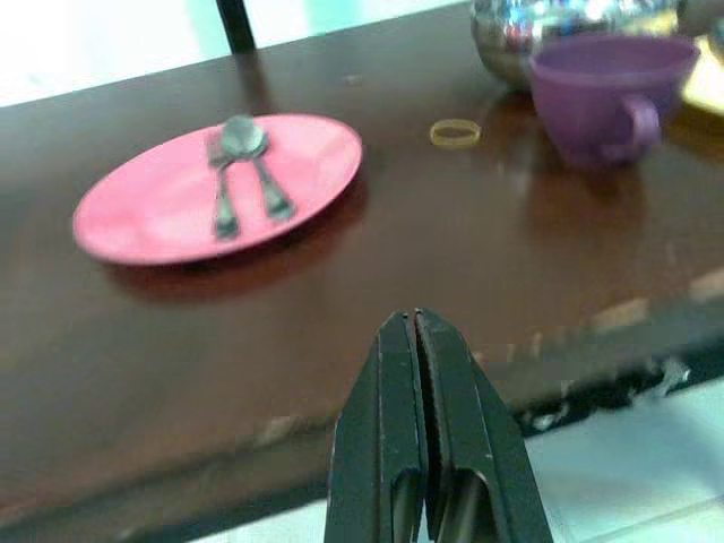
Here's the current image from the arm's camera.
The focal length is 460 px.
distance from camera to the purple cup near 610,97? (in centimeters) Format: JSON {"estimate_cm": 28.4}
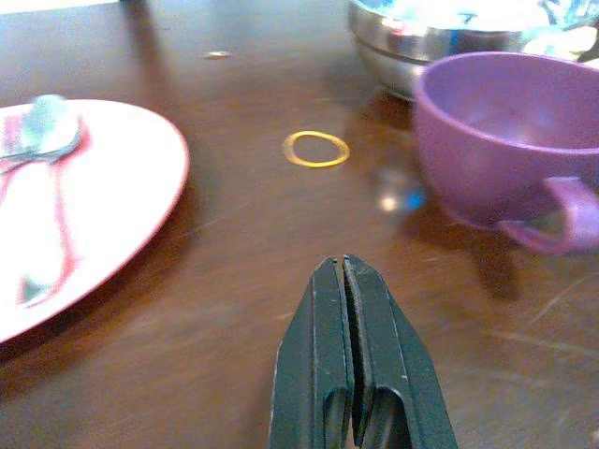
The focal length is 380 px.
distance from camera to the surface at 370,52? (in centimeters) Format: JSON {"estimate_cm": 28.4}
